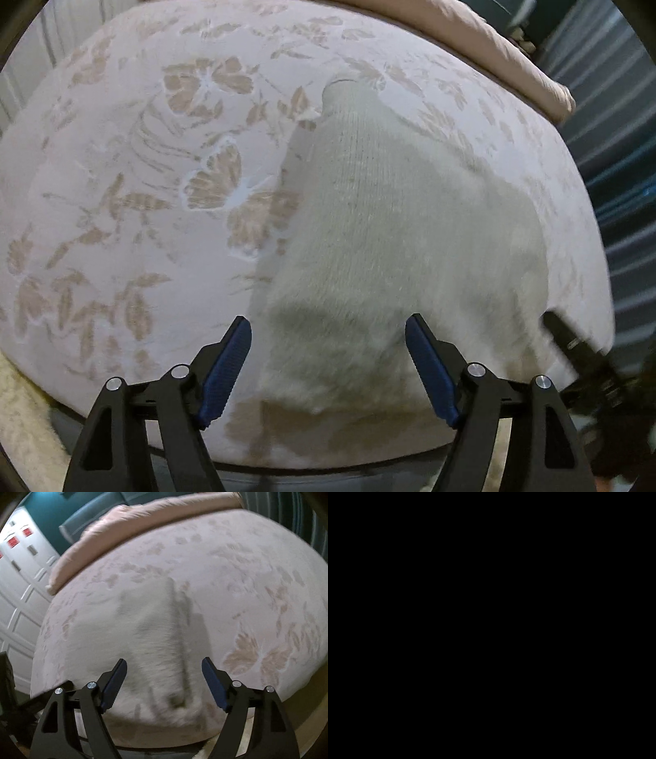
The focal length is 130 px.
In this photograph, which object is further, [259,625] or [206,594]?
[206,594]

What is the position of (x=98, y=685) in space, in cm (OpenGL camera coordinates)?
(-4.6, -4.3, -7.5)

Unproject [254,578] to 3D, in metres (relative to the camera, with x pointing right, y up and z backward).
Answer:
(0.200, 0.105, -0.212)

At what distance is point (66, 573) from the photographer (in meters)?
0.658

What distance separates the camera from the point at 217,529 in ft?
1.254

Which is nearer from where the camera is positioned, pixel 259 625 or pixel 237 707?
pixel 237 707

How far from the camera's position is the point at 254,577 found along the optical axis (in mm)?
213

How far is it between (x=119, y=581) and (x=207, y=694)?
386 mm

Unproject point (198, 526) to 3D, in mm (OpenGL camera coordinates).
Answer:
(161, 467, -443)

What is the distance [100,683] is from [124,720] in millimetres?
150

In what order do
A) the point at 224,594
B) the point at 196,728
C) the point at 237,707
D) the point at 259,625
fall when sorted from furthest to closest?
the point at 224,594
the point at 259,625
the point at 196,728
the point at 237,707

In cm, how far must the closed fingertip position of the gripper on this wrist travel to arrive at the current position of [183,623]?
10.7

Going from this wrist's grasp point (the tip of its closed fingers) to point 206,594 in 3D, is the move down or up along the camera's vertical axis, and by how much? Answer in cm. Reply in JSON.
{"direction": "up", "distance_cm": 9.9}

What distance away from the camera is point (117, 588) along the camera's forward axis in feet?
1.171

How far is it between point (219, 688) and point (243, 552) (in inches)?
14.71

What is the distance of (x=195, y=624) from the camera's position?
0.693ft

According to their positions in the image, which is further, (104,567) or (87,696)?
(104,567)

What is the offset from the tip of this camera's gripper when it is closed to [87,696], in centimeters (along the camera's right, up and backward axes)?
(-5.0, -0.8, 6.8)

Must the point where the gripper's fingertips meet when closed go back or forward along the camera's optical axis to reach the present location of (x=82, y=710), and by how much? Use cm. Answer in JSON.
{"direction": "back", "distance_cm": 8.0}

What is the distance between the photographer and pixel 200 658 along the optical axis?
18.0 centimetres

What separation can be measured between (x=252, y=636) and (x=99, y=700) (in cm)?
20.7

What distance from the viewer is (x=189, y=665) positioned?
18.2 centimetres

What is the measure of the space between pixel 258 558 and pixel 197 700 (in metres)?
0.372

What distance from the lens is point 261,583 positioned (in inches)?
7.82

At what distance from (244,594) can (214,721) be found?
22.4 cm

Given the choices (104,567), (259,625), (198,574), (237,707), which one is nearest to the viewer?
(237,707)

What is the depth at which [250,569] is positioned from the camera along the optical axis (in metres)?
0.228
